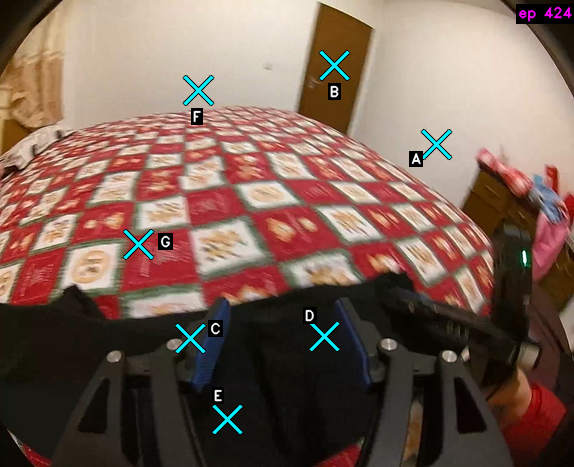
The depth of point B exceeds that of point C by 71.2 in.
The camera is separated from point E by 4.1 in.
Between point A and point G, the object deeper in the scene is point A.
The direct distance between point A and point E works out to 92.8 in.
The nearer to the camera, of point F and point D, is point D.
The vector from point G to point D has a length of 9.0 in.
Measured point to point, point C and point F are 89.2 in apart.
